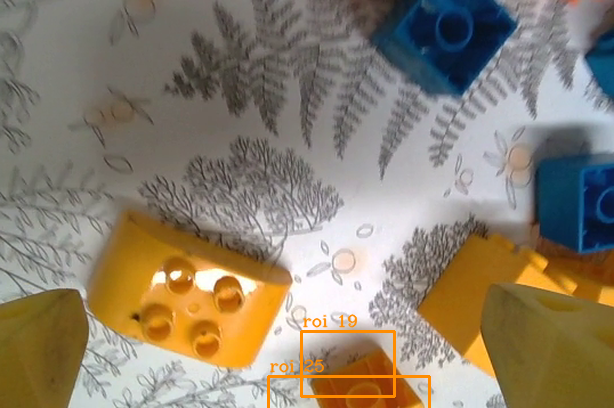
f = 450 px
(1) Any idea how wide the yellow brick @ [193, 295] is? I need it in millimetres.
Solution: The real width of the yellow brick @ [193, 295] is roughly 34 millimetres.
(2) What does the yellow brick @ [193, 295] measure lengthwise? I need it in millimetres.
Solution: The estimate for the length of the yellow brick @ [193, 295] is 61 millimetres.
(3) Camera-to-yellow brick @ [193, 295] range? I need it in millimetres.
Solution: The yellow brick @ [193, 295] is at a depth of 137 millimetres.
